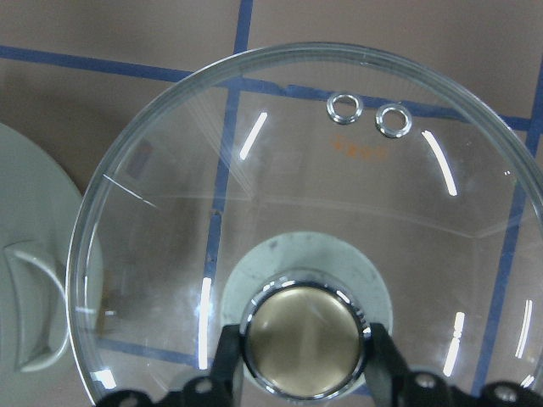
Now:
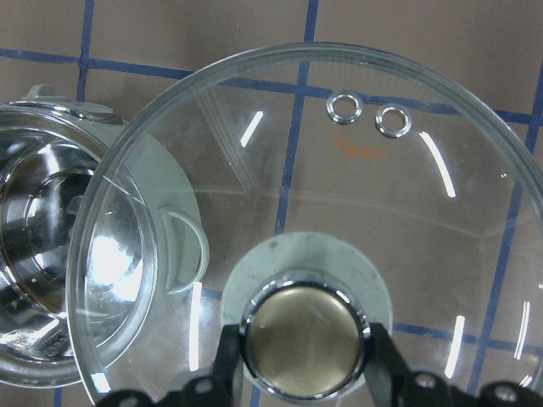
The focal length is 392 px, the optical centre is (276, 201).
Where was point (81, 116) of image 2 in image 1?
out of view
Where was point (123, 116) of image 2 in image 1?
[5, 116]
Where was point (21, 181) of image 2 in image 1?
out of view
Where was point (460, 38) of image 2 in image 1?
[440, 21]
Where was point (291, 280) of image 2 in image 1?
moved
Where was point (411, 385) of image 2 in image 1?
on the gripper
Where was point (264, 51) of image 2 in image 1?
moved
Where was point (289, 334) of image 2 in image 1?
moved
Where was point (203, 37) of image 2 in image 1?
[109, 14]
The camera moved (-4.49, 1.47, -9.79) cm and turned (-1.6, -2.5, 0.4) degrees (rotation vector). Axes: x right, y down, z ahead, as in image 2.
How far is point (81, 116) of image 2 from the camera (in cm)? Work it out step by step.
In image 1: out of view, so can't triangulate
Depth by eye ≈ 32.0 cm
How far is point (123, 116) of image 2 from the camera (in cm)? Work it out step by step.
In image 1: (5, 116)
Lens distortion: small
Without the rotation = (5, 116) rotated by (1.6, 2.5, -0.4) degrees = (27, 109)
Parallax in x = 27 - 123 = -96 px
Pixels from centre = 27 - 276 = -249 px
Depth = (focal length · move right - pixels from centre · move ahead) / parallax = (392 · (-4.49) - (-249) · (-9.79)) / (-96) = (-1760.08 - 2437.71) / (-96) = -4197.79 / (-96) = 43.7 cm
